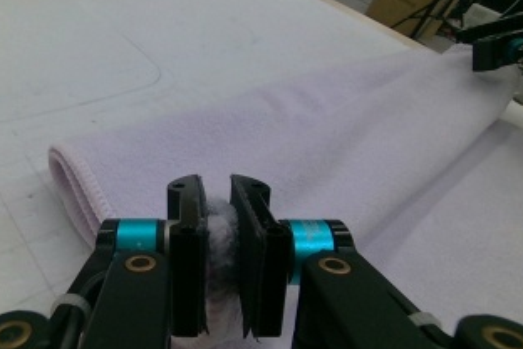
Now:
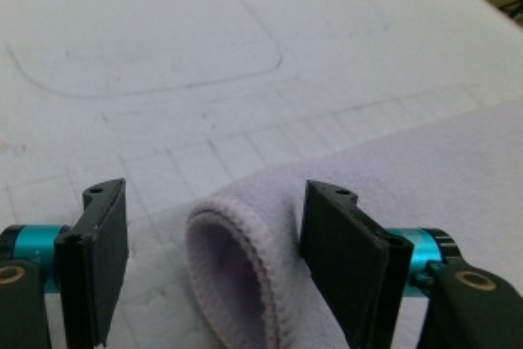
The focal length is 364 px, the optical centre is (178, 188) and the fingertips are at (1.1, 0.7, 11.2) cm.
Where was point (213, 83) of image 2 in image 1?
[102, 99]
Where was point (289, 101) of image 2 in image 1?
[165, 103]
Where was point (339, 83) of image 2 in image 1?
[209, 85]
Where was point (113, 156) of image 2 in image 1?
[21, 156]
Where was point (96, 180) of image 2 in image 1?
[8, 172]
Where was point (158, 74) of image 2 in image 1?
[57, 99]
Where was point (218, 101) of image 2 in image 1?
[105, 111]
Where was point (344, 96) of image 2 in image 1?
[213, 94]
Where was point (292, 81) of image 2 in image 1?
[168, 89]
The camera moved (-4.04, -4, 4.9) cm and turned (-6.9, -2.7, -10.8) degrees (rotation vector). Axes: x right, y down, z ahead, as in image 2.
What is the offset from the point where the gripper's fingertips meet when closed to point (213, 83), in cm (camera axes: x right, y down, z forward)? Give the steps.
Same point in image 1: (102, 99)
Lens distortion: small
Corrected for the turn = (102, 99) rotated by (6.9, 2.7, 10.8) degrees = (140, 40)
Shift in x = 140 - 213 = -73 px
Pixels from centre = 140 - 178 = -38 px
Depth = (focal length · move right - pixels from centre · move ahead) / shift = (364 · (-4.04) - (-38) · 4.9) / (-73) = (-1470.56 - (-186.2)) / (-73) = -1284.36 / (-73) = 17.6 cm
Right of the camera = (x - centre x) · depth / focal length = (213 - 178) · 17.6 / 364 = 1.7 cm
Down from the camera = (y - centre y) · depth / focal length = (83 - 188) · 17.6 / 364 = -5.1 cm
Offset = (right, down, depth) - fingertips = (1.7, -5.1, 17.6) - (1.1, 0.7, 11.2) = (0.6, -5.8, 6.4) cm
Between the fingers? no
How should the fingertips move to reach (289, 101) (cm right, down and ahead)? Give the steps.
Same point in image 1: (165, 103)
Lens distortion: small
Corrected for the turn = (165, 103) rotated by (6.9, 2.7, 10.8) degrees = (203, 56)
Shift in x = 203 - 289 = -86 px
Pixels from centre = 203 - 178 = 25 px
Depth = (focal length · move right - pixels from centre · move ahead) / shift = (364 · (-4.04) - 25 · 4.9) / (-86) = (-1470.56 - 122.5) / (-86) = -1593.06 / (-86) = 18.5 cm
Right of the camera = (x - centre x) · depth / focal length = (289 - 178) · 18.5 / 364 = 5.6 cm
Down from the camera = (y - centre y) · depth / focal length = (101 - 188) · 18.5 / 364 = -4.4 cm
Offset = (right, down, depth) - fingertips = (5.6, -4.4, 18.5) - (1.1, 0.7, 11.2) = (4.5, -5.1, 7.3) cm
Between the fingers? no
